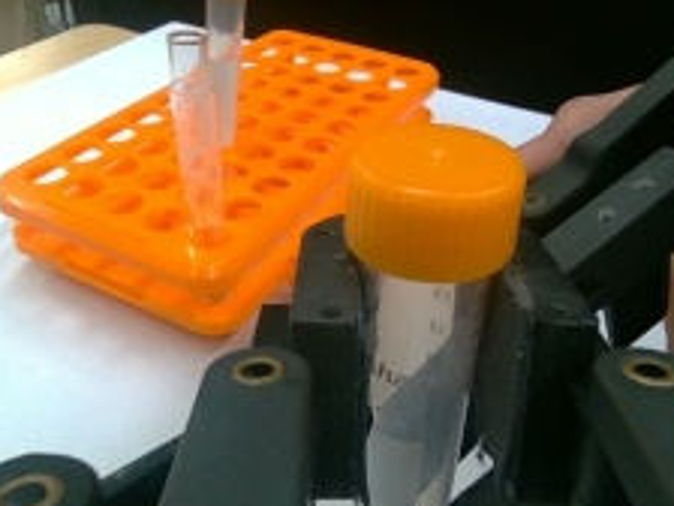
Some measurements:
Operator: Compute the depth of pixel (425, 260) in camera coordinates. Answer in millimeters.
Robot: 82 millimeters
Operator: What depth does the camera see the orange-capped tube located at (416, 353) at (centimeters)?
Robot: 8.9 centimeters
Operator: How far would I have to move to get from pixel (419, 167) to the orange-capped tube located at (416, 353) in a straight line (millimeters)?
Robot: 25 millimeters
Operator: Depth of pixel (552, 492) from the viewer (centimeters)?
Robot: 8.3 centimeters
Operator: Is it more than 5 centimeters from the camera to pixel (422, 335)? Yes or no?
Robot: yes
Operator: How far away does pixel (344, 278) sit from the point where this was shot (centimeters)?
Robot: 8.8 centimeters
